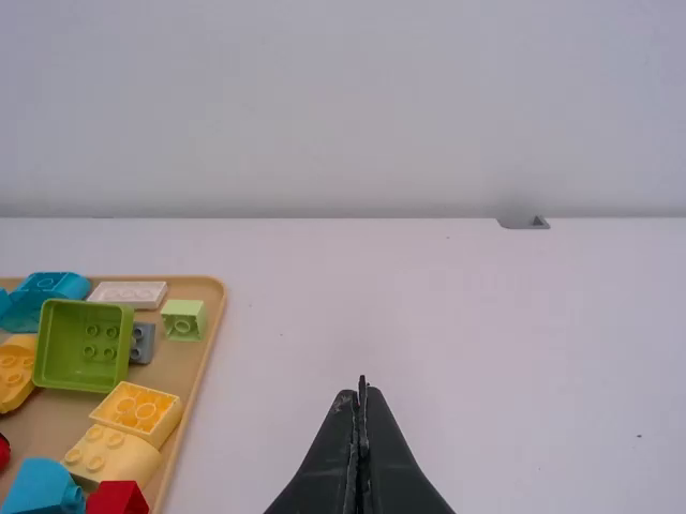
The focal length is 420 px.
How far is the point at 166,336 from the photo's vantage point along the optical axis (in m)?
0.362

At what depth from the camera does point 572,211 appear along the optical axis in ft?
2.004

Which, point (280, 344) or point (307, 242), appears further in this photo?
point (307, 242)

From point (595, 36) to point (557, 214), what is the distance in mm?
233

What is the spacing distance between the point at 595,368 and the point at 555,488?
0.124m

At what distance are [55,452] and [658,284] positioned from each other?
565mm

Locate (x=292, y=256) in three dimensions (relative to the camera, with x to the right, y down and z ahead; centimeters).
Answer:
(-6.9, -0.5, 48.3)

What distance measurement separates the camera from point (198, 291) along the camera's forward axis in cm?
41.9

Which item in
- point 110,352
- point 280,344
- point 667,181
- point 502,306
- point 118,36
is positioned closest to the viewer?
point 110,352

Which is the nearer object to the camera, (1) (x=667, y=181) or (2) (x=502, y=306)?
(2) (x=502, y=306)

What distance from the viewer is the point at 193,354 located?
0.348 meters

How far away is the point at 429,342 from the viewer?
371mm

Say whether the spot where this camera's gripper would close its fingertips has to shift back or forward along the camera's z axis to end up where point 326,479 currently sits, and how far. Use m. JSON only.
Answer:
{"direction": "back", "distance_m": 0.037}

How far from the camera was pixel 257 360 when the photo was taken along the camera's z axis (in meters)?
0.350

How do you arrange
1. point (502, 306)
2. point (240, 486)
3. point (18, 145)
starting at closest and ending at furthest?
1. point (240, 486)
2. point (502, 306)
3. point (18, 145)

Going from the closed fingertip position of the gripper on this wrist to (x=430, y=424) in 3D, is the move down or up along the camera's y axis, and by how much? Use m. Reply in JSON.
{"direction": "down", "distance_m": 0.084}

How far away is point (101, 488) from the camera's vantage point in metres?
0.228

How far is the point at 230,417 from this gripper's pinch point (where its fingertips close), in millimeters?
241

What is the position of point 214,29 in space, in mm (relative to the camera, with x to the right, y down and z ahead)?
(-155, -262, 469)

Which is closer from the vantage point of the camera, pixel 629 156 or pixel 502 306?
pixel 502 306

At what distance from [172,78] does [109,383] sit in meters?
0.361

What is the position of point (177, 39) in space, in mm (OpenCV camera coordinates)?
(-199, -253, 472)

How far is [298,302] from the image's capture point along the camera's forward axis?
414mm

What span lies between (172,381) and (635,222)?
598mm

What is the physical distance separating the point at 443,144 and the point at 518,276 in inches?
8.07

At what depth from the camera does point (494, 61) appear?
50.0 centimetres

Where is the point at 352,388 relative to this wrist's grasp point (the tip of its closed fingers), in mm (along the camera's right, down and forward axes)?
(-1, 65, 232)
